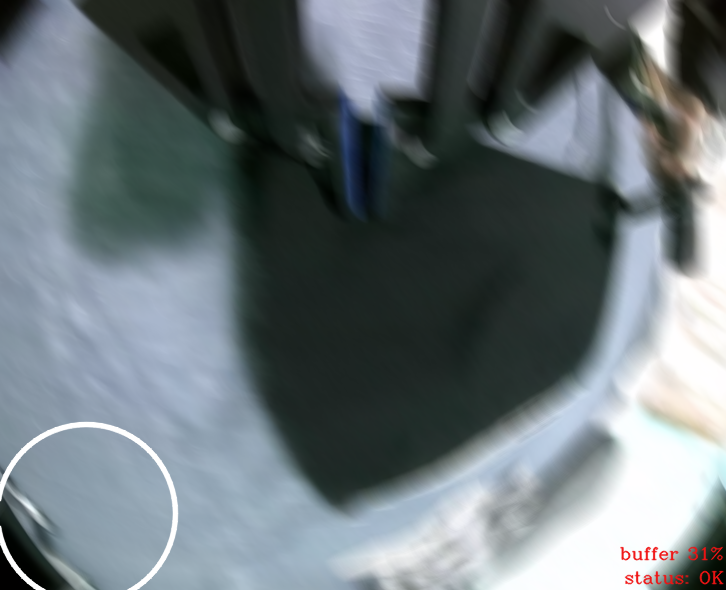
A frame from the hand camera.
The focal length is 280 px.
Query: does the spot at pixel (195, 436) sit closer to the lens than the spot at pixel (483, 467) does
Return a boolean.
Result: true
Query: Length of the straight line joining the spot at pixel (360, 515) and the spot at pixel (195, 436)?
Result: 20.9 centimeters
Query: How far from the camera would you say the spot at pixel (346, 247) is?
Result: 12.6 centimeters
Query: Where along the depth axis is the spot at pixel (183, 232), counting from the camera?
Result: 9.4 centimeters
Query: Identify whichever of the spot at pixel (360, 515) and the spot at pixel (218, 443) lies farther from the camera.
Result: the spot at pixel (360, 515)
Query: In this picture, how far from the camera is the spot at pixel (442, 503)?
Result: 30.0 centimeters
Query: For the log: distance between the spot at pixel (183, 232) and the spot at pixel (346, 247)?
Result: 7.3 centimeters
